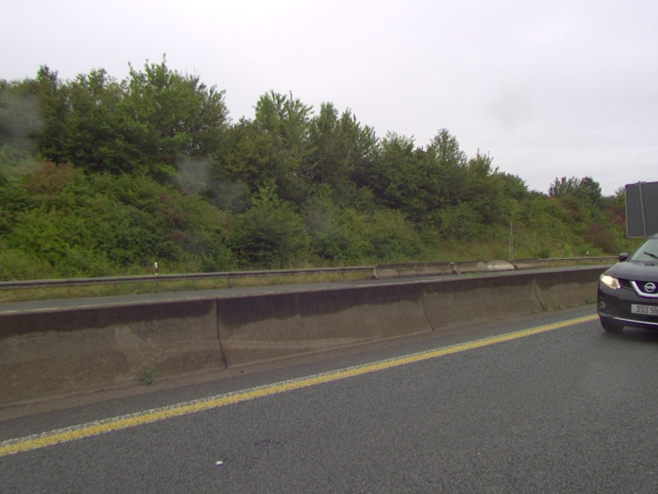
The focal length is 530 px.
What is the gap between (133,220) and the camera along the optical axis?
29.1 m

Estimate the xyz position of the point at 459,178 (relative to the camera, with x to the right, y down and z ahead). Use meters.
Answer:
(13.20, -6.73, 54.68)

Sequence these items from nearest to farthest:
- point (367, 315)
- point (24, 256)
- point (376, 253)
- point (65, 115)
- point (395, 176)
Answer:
point (367, 315) < point (24, 256) < point (65, 115) < point (376, 253) < point (395, 176)

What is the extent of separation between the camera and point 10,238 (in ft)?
80.3

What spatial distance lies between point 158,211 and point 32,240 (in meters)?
6.92

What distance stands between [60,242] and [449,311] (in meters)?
22.1

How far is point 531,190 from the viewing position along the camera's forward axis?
72202 mm

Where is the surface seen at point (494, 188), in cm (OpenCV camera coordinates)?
(1877, -643, 6158)

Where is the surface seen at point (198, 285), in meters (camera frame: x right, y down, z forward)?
(-6.37, 1.82, 25.86)

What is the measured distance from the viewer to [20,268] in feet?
73.7

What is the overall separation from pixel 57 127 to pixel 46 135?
82 cm

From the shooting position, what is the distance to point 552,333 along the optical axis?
877cm

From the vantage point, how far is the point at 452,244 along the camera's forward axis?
5042 centimetres

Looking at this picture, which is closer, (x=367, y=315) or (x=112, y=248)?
(x=367, y=315)

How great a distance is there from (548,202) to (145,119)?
5482cm

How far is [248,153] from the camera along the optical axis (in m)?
36.5

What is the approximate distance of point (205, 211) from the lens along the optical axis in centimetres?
3179

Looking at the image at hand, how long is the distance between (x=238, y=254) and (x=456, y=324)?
82.1ft

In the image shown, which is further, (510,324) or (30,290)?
(30,290)

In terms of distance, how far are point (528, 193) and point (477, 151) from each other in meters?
15.6

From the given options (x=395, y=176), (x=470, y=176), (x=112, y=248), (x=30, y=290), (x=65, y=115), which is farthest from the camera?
(x=470, y=176)

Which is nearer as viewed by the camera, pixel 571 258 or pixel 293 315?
pixel 293 315

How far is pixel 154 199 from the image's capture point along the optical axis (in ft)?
98.8
